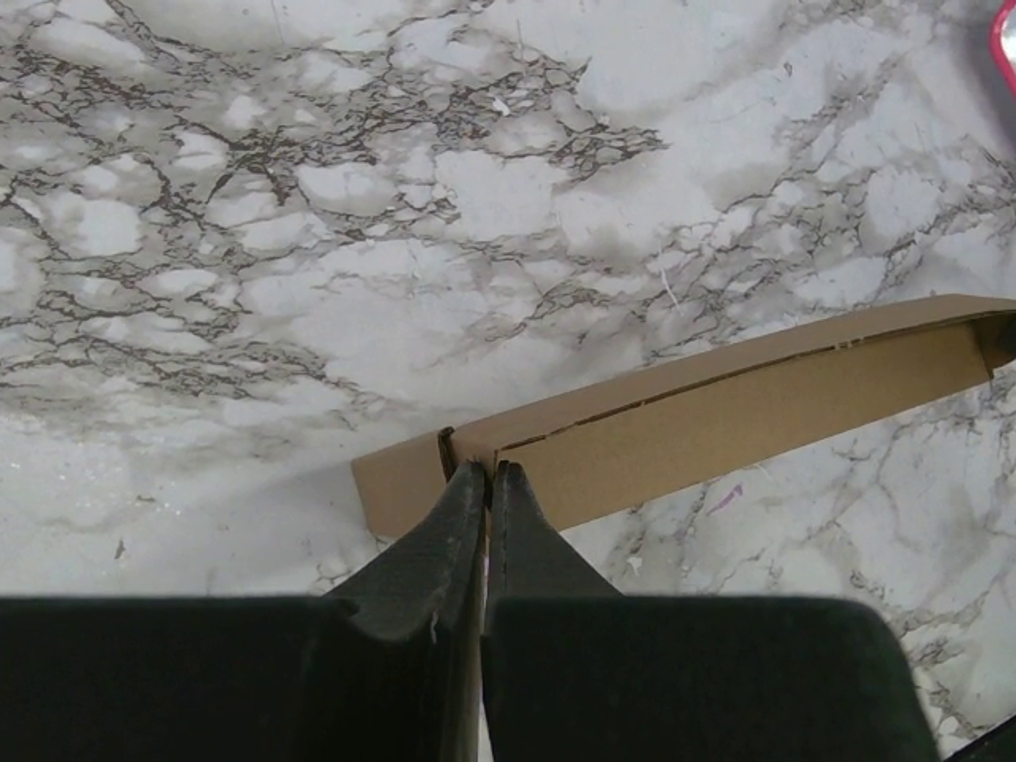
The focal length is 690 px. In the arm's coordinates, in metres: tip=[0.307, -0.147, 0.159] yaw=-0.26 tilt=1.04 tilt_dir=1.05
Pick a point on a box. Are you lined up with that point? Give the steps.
Box: at (672, 424)
Spot straight below the gripper: (371, 472)
Offset right in the picture ≈ 0.058 m
Offset up in the picture ≈ 0.013 m
Picture right, in the arm's axes = (cos(yaw), sin(yaw)) = (cos(-0.26), sin(-0.26)) = (0.966, -0.257)
Picture up, in the arm's axes = (-sin(yaw), cos(yaw)) = (0.257, 0.966)
Move = offset right · picture right + offset up · picture up = 0.058 · (0.966, -0.257) + 0.013 · (0.257, 0.966) = (0.059, -0.002) m
Goal = tip + move = (0.307, -0.147) + (0.059, -0.002) = (0.366, -0.149) m
Length of the move = √(0.059² + (-0.002)²) = 0.059 m
Lined up (within 0.02 m)? 0.059 ≥ 0.02, so no
